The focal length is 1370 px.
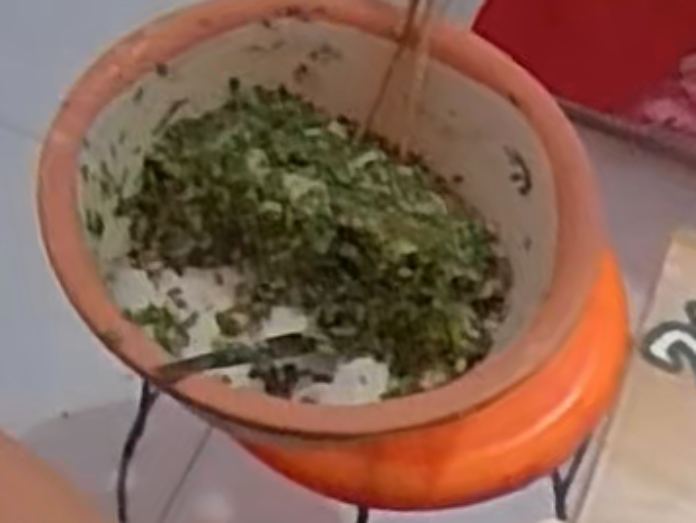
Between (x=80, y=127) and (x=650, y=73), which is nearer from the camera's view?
(x=80, y=127)

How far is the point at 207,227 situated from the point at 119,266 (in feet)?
0.186

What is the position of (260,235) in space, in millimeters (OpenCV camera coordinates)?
(-51, -15, 800)

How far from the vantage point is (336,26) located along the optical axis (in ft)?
2.696

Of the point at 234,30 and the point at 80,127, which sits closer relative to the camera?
the point at 80,127

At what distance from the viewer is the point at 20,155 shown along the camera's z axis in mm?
1321

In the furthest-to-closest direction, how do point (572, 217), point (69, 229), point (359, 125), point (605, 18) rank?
point (605, 18), point (359, 125), point (572, 217), point (69, 229)

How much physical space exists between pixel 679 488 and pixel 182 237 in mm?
384

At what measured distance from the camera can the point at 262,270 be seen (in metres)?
0.806

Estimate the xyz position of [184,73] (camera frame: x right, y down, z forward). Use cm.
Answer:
(-9.6, -11.0, 79.9)

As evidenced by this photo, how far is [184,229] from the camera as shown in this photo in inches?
31.95

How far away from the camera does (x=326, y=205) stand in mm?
788

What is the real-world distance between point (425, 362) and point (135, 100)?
223mm

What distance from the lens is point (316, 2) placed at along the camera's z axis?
820 millimetres

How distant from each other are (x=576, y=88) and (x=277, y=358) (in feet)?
1.758

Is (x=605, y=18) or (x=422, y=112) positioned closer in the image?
(x=422, y=112)

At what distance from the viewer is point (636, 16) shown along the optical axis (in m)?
1.144

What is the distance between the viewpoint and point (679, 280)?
58.1cm

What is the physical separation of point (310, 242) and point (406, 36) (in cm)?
13.9

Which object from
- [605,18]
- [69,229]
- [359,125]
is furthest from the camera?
[605,18]

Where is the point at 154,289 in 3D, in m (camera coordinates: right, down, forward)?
(-0.114, 0.017, 0.806)

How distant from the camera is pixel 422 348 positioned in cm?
79.0

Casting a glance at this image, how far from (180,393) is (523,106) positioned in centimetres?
28.4
